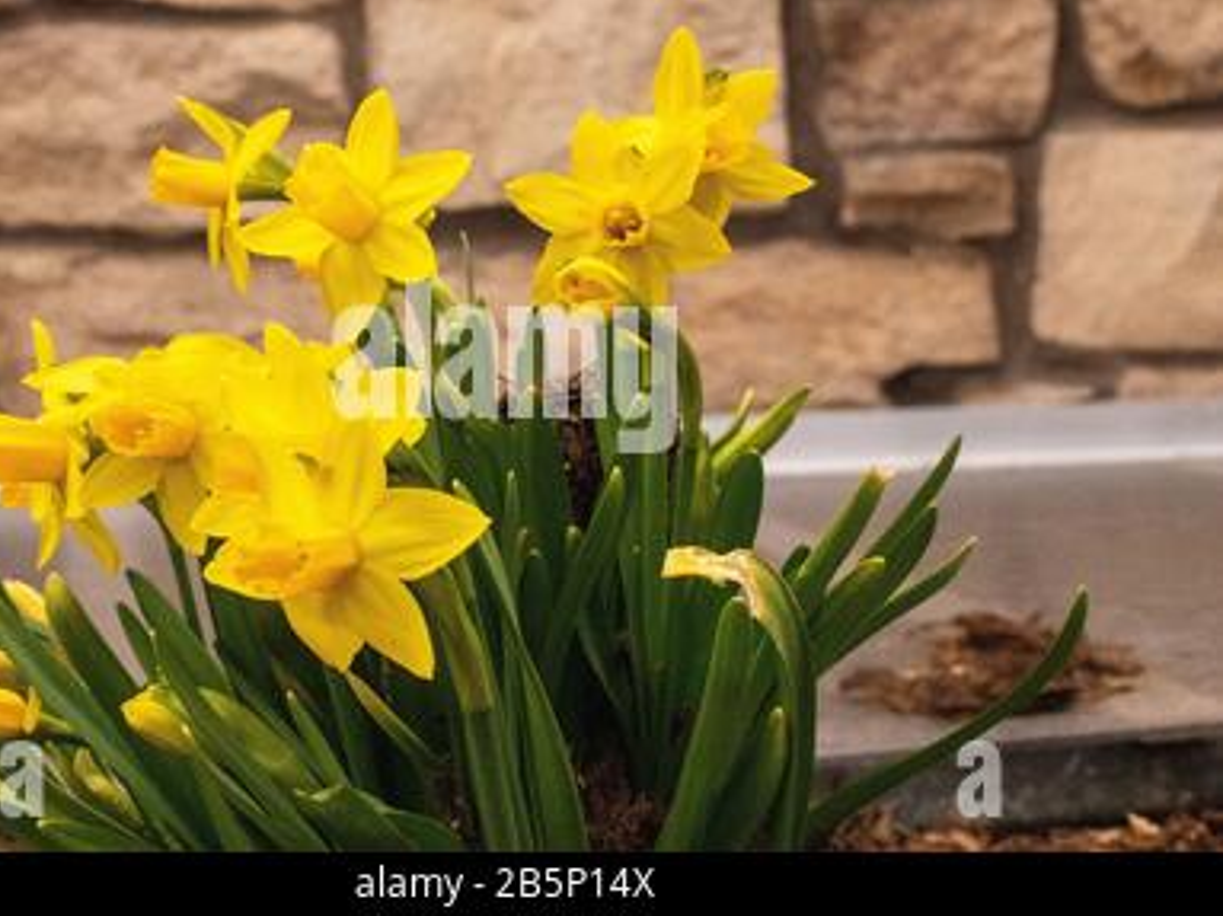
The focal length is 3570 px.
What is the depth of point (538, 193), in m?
0.864
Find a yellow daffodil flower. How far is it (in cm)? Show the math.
Position in the image: (343, 550)
Endpoints: (199, 515), (435, 569)
Size in the image = √((435 - 199)² + (569 - 515)²) = 242 px
Physical size ≈ 5.2 cm
Distance = focal length · physical size / size in the image = 3570 · 5.2 / 242 = 76.7 cm
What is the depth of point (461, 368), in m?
0.878
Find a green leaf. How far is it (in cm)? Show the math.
Position in the image: (956, 735)
Endpoints: (809, 837), (1087, 617)
Size in the image = √((1087 - 809)² + (837 - 617)²) = 355 px
Physical size ≈ 8.8 cm
Distance = focal length · physical size / size in the image = 3570 · 8.8 / 355 = 88.5 cm
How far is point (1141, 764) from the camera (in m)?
1.175
